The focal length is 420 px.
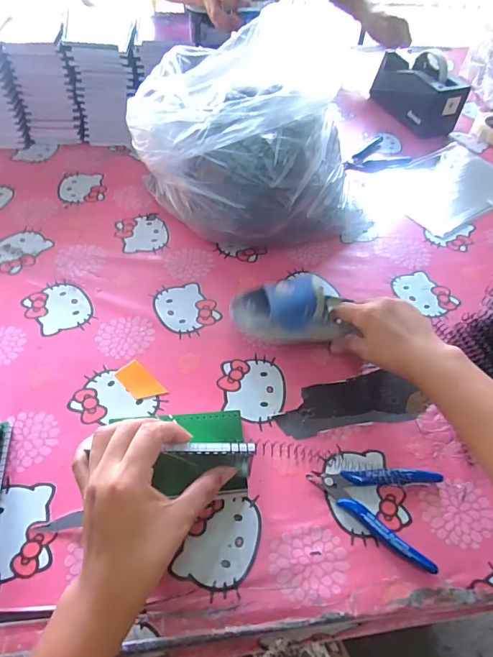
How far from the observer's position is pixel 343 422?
0.445 meters

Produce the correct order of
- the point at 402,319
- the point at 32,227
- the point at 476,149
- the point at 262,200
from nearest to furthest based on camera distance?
the point at 402,319 → the point at 262,200 → the point at 32,227 → the point at 476,149

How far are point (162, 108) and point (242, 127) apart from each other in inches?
4.27

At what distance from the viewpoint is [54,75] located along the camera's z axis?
0.668 m

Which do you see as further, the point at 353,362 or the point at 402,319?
the point at 353,362

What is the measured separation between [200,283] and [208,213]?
0.303 ft

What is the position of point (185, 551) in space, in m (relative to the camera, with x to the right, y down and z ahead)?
(-0.053, 0.193, 0.364)

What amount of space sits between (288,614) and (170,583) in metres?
0.099

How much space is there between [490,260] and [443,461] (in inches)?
13.74

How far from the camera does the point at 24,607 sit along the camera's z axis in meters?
0.335

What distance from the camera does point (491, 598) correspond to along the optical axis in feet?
1.160

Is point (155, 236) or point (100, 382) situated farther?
point (155, 236)

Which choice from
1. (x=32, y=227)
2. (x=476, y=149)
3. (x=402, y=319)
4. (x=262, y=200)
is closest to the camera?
(x=402, y=319)

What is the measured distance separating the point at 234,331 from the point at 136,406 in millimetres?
146

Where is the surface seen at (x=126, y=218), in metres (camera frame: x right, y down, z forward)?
(-0.182, -0.166, 0.636)

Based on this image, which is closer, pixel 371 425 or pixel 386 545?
pixel 386 545

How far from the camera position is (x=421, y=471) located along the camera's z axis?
410mm

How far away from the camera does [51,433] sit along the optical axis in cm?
42.3

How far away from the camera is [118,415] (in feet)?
1.443

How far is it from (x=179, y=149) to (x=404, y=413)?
0.406m

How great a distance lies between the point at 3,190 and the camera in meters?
0.663

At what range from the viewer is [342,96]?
37.11 inches

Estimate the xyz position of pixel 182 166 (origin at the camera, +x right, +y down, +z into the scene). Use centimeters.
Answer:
(-8.0, -20.2, 52.3)
